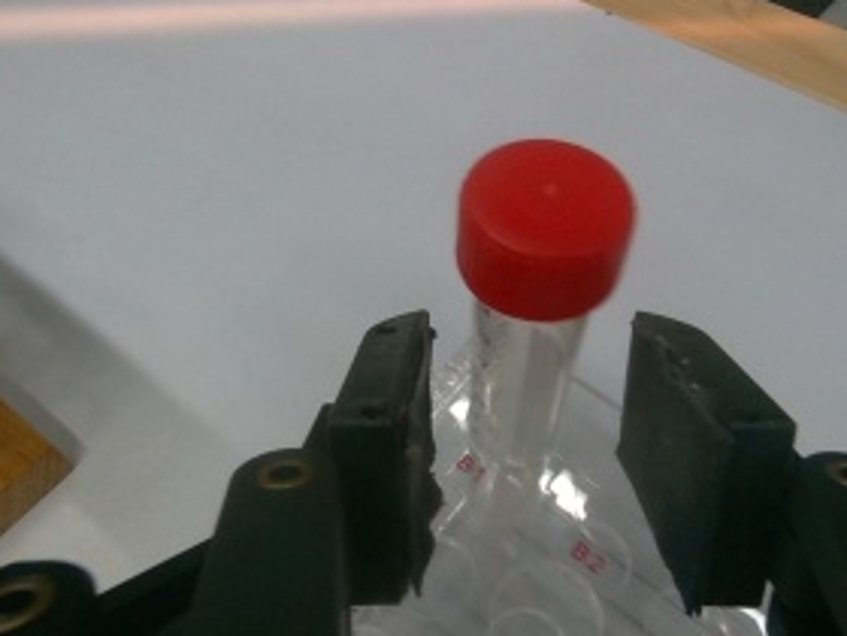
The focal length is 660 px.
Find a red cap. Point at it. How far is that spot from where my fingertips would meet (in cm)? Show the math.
Where the fingertips would meet: at (516, 370), depth: about 11.2 cm
Red cap: at (549, 204), depth: about 7.4 cm
Ahead = object depth - fingertip depth = 7.4 - 11.2 = -3.8 cm
Right of the fingertips: about 0.1 cm
Down from the fingertips: about -2.1 cm
Distance = sqrt(ahead^2 + right^2 + down^2) = sqrt((-3.8)^2 + 0.1^2 + (-2.1)^2) = 4.3 cm
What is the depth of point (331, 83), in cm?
28.7
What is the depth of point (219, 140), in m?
0.27
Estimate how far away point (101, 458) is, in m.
0.19
